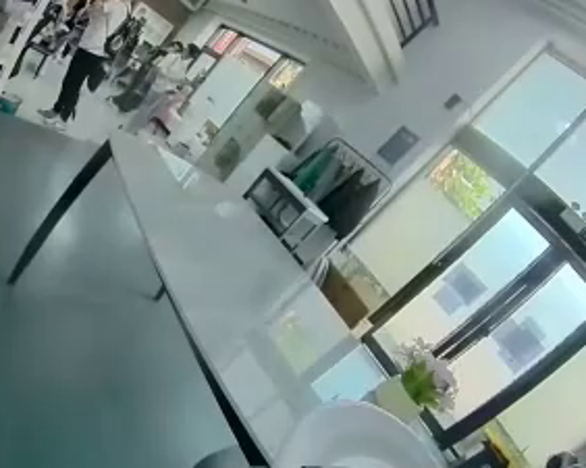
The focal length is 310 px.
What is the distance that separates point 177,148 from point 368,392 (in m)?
5.401

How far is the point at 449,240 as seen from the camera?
133.47 inches

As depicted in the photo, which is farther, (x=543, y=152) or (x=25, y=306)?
(x=543, y=152)

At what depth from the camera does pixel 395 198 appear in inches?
150.44

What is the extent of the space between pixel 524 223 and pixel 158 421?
374.4 centimetres

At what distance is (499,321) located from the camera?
2.877 metres

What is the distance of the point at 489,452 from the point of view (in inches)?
88.48

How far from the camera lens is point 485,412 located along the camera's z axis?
2.613 metres

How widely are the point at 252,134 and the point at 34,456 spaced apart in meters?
4.128

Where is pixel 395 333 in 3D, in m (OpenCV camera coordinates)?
(1.189, 1.096, 3.363)

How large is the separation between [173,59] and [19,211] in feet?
11.062

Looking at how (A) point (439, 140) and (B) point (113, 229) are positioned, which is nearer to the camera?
(B) point (113, 229)

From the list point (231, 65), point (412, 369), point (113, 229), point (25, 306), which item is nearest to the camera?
point (412, 369)

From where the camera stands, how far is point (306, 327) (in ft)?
2.341

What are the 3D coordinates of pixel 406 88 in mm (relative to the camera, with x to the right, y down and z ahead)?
(1368, -1827, 3789)

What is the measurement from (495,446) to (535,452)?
0.569 meters

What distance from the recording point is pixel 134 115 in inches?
158.48

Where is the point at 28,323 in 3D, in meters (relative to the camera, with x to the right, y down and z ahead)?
(-0.943, 0.265, 0.876)

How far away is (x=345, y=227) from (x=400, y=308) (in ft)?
3.634

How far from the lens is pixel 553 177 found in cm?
298.6

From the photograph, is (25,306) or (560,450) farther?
(560,450)

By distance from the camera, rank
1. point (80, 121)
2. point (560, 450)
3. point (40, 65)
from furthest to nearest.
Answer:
point (40, 65) → point (80, 121) → point (560, 450)

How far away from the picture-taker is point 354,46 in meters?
3.340
